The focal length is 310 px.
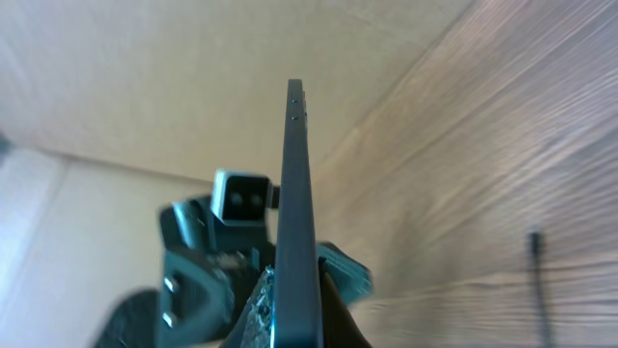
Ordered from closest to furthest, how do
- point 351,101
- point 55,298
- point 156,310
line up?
point 156,310, point 351,101, point 55,298

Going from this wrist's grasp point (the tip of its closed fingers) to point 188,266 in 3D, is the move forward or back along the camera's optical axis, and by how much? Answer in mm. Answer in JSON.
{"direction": "forward", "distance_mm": 101}

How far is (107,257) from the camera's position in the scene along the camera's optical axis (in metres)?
0.854

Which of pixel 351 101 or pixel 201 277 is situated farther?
pixel 351 101

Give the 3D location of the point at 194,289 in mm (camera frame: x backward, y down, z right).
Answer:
(-192, 72, -69)

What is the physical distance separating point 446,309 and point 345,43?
438 millimetres

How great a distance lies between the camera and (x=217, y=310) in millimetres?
171

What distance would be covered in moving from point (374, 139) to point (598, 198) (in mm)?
392

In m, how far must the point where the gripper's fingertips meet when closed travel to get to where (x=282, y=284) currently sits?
0.026

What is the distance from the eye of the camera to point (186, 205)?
1.028 feet

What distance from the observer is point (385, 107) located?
629 mm

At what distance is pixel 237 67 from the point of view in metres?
0.577

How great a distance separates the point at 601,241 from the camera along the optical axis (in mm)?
282

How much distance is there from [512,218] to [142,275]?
896 millimetres

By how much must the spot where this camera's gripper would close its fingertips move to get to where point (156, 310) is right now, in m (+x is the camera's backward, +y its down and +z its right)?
(-0.170, 0.083, -0.127)

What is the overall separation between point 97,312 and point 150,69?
2.154ft

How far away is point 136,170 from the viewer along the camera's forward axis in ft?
3.043

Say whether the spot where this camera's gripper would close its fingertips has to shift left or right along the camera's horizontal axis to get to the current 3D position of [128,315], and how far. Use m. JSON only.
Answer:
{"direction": "left", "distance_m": 0.151}

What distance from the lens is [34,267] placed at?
31.06 inches

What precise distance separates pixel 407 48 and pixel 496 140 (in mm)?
239

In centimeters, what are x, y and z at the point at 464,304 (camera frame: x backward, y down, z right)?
(-39.4, 16.7, 20.1)

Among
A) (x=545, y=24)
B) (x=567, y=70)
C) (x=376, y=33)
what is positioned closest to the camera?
(x=567, y=70)

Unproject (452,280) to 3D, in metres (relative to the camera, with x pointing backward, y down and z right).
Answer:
(-0.416, 0.144, 0.195)

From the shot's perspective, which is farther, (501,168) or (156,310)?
(501,168)

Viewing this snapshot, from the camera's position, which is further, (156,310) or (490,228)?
(490,228)

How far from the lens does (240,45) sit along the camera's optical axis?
0.536 metres

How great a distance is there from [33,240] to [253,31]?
79.6 cm
